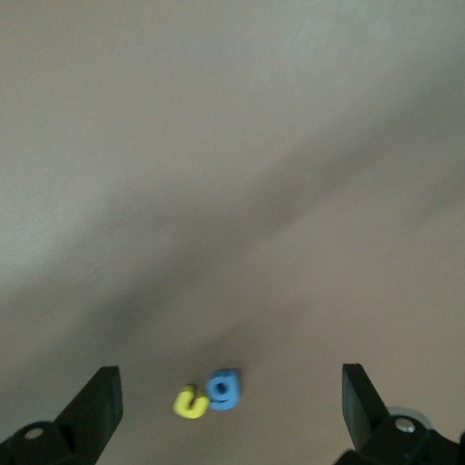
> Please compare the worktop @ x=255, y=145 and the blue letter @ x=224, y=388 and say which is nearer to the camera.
the worktop
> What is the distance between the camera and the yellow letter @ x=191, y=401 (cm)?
31.0 cm
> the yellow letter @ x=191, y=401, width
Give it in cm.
2.8 cm
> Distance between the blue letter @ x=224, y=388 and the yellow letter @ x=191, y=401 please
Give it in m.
0.030 m
